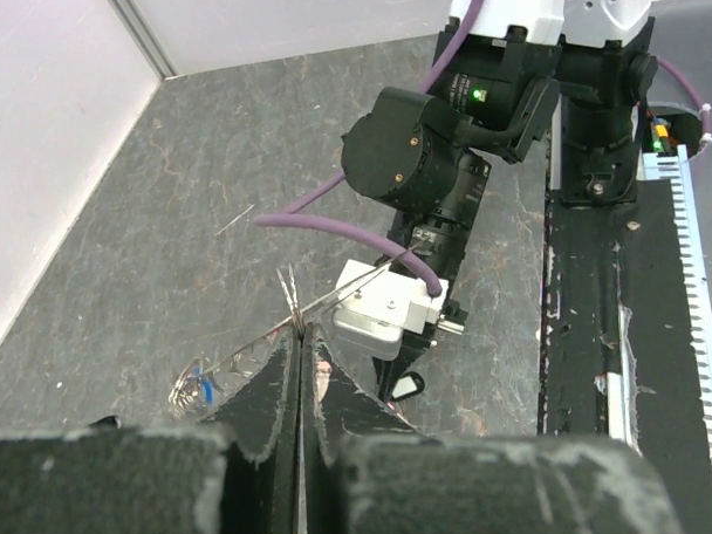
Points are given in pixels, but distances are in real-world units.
Euclidean point (x=279, y=68)–point (x=673, y=70):
0.58 m
point (x=539, y=300) camera depth:
0.51 m
point (x=279, y=68) vs point (x=198, y=383) farther:
Point (x=279, y=68)
